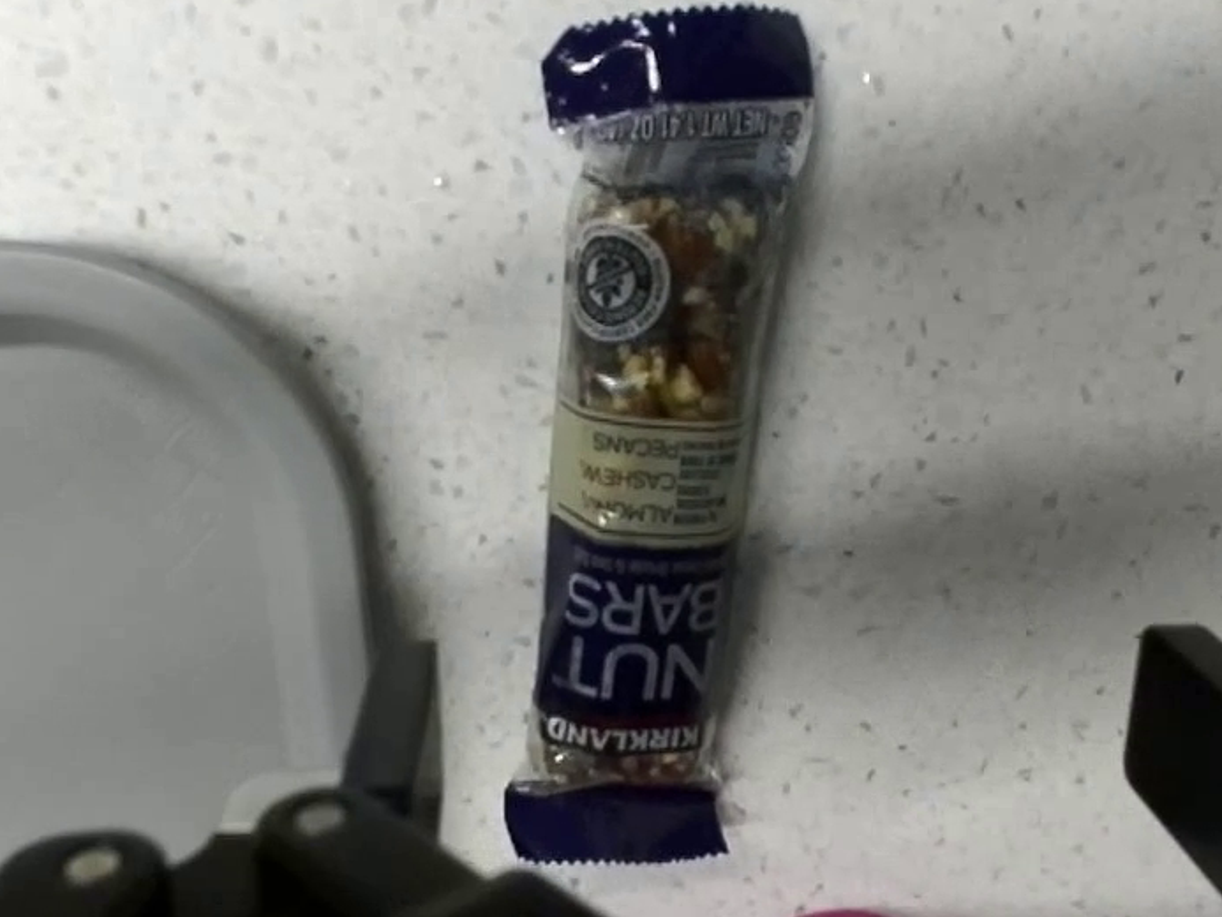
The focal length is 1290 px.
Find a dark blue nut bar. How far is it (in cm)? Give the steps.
Location: (648, 485)
Edges: (642, 863), (682, 7)
Span in the image = sqrt((682 - 642)^2 + (863 - 7)^2) = 857 px
Actual span: about 16.1 cm
Depth = focal length * actual span / span in the image = 1290 * 16.1 / 857 = 24.2 cm
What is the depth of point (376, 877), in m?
0.104
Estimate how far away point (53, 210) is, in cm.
22.4
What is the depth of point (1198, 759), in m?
0.143
